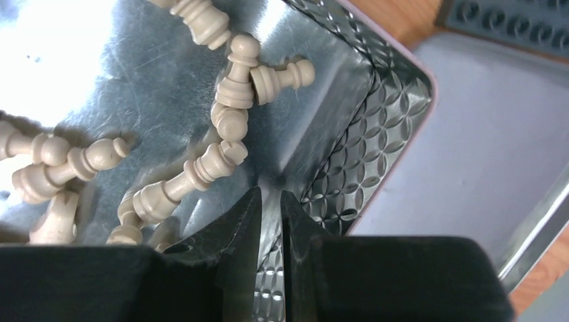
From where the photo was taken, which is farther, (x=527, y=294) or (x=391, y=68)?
(x=527, y=294)

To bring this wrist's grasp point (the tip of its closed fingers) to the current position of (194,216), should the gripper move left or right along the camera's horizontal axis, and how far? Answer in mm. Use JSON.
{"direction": "left", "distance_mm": 41}

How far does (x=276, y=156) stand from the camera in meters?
0.149

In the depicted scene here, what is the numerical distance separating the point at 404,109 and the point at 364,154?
0.027m

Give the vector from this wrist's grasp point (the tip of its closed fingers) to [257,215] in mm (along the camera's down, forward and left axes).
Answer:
(8, -16, 5)

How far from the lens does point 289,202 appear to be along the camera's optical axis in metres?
0.117

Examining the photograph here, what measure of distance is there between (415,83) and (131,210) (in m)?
0.143

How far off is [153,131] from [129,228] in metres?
0.048

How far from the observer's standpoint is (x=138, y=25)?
112mm

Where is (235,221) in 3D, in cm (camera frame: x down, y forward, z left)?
(2.1, 9.7, 1.6)

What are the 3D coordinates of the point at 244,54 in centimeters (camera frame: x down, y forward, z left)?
(-4.4, 12.0, 1.5)

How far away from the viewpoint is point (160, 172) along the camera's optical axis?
13.8 centimetres

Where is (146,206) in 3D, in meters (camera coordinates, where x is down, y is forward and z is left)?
(0.022, 0.131, 0.062)

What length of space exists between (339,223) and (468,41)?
0.115 m

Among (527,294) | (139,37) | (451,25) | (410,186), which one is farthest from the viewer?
(527,294)

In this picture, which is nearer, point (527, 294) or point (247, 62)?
point (247, 62)

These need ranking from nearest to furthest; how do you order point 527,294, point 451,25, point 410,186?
point 451,25 < point 410,186 < point 527,294

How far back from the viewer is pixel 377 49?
4.89 inches

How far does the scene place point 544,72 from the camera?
0.541ft

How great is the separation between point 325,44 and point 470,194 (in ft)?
0.481

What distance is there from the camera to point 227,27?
117mm

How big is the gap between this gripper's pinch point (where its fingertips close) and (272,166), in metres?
0.014

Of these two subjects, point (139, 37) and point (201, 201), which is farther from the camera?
point (201, 201)

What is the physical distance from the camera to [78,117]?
0.391 feet

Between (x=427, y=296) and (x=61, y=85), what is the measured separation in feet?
0.458

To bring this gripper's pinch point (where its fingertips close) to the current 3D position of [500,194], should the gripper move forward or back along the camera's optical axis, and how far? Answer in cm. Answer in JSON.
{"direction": "forward", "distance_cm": 5.3}

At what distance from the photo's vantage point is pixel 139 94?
0.400 ft
